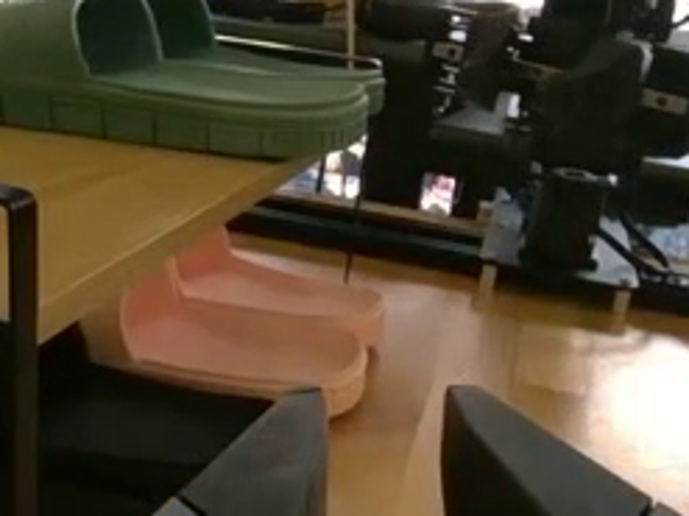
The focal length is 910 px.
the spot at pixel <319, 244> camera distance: 0.81 meters
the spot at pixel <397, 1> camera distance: 1.07 meters
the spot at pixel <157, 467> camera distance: 0.40 meters
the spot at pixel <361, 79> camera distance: 0.50 meters
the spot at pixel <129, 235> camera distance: 0.31 meters
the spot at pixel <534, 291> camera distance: 0.77 meters
